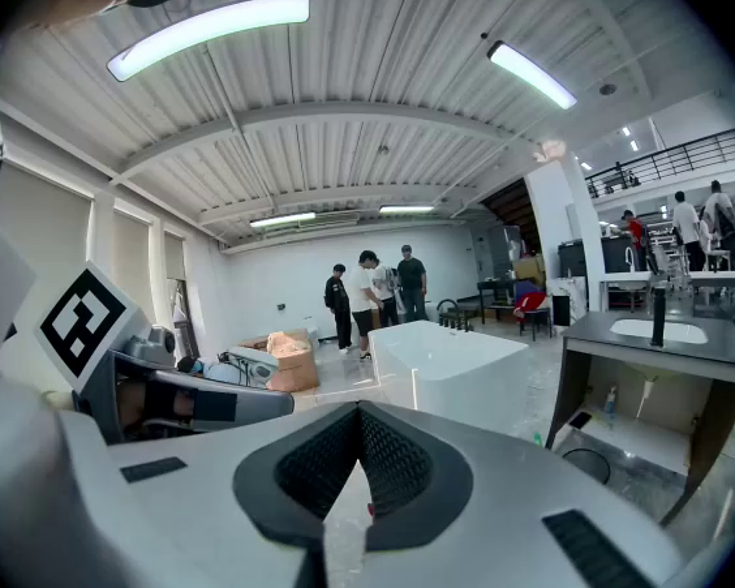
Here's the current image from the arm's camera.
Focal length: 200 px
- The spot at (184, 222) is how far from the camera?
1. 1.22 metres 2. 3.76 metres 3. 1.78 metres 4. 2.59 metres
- 4. 2.59 metres
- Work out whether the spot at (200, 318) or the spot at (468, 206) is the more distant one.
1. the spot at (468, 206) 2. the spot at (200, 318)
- 1. the spot at (468, 206)
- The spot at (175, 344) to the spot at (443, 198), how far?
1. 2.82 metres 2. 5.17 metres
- 2. 5.17 metres
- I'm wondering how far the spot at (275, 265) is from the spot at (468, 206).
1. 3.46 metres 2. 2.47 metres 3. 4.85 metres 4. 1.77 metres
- 3. 4.85 metres
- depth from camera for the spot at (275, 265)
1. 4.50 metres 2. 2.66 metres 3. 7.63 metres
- 1. 4.50 metres
